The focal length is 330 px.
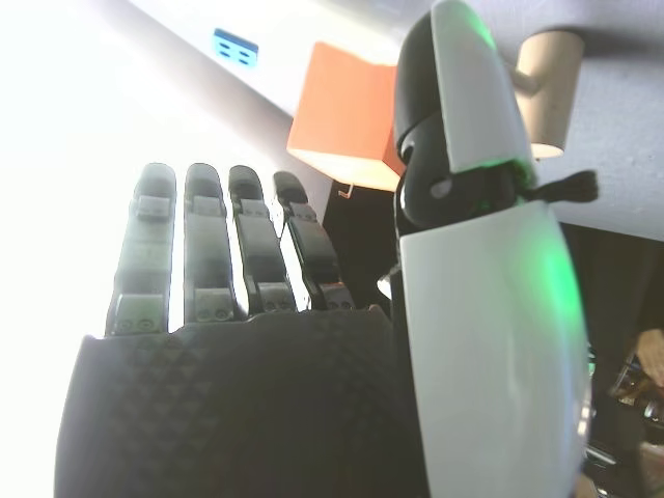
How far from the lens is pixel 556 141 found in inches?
7.70

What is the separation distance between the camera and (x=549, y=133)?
7.64 inches

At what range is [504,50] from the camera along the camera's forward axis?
0.226 metres

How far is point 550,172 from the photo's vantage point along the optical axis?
0.404 metres

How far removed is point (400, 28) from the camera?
0.243 meters

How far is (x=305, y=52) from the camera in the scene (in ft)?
1.060

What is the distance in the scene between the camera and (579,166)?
1.193ft
